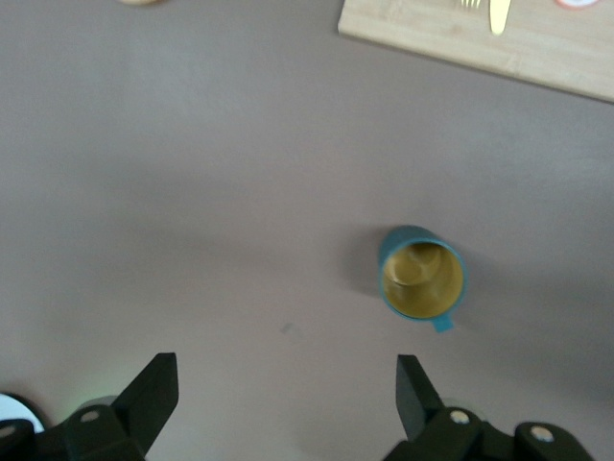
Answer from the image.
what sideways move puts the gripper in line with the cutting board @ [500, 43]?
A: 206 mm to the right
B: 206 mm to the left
A: 206 mm to the right
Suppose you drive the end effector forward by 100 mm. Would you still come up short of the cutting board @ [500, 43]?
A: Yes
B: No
A: Yes
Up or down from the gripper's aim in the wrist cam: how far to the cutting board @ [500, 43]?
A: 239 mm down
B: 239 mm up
B: 239 mm up
